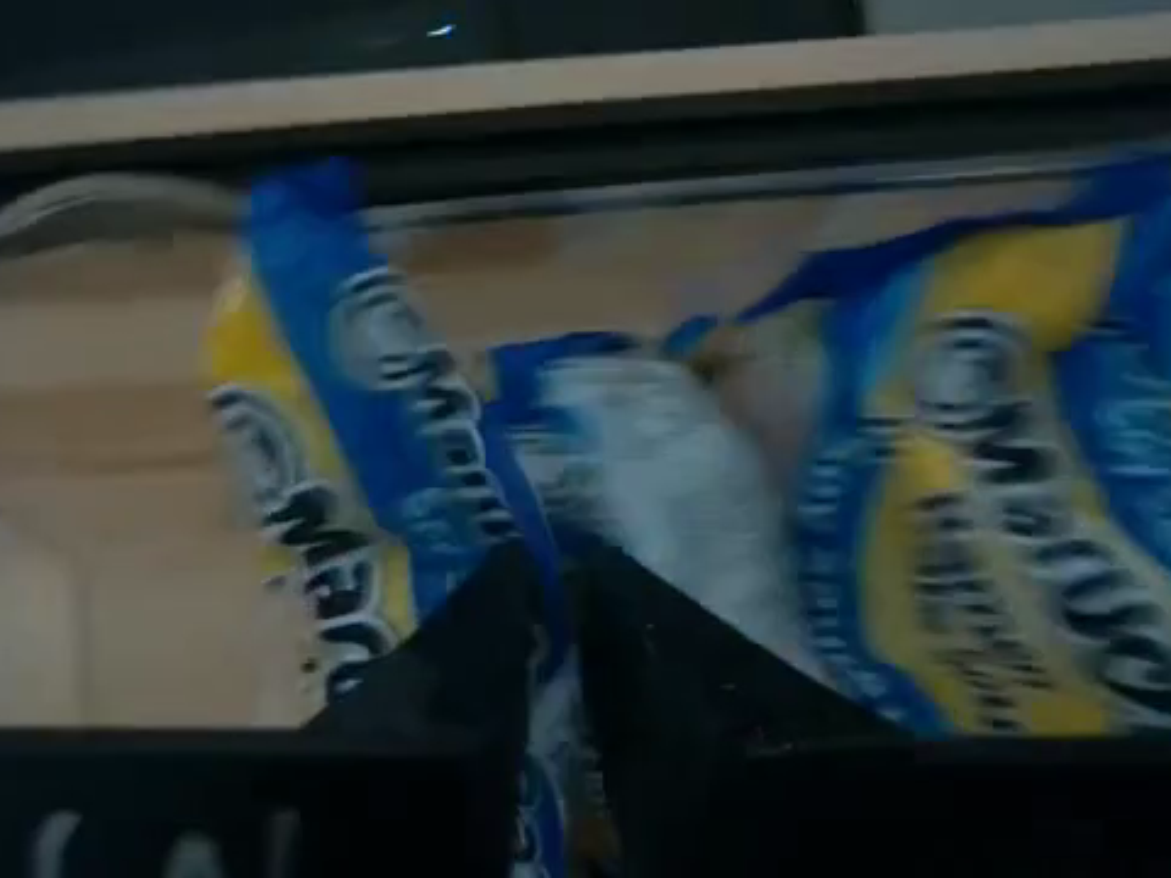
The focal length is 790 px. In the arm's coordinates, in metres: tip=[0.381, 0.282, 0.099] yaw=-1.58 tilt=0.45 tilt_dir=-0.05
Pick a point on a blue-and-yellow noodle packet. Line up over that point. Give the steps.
Blue-and-yellow noodle packet: pixel (374, 464)
Spot straight below the gripper: (522, 558)
Offset right in the image: about -0.029 m
Offset up in the image: about 0.018 m
Image right, in the arm's axes = (cos(yaw), sin(yaw)) = (cos(-1.58), sin(-1.58)) = (-0.009, -1.000)
Image up, in the arm's axes = (-sin(yaw), cos(yaw)) = (1.000, -0.009)
Move = offset right * image right + offset up * image up = -0.029 * (-0.009, -1.000) + 0.018 * (1.000, -0.009) = (0.018, 0.029) m
New position = tip + move = (0.381, 0.282) + (0.018, 0.029) = (0.399, 0.311) m
Distance to move = sqrt(0.018^2 + 0.029^2) = 0.034 m
Lined up to begin with (within 0.02 m)? 0.034 >= 0.02, so no
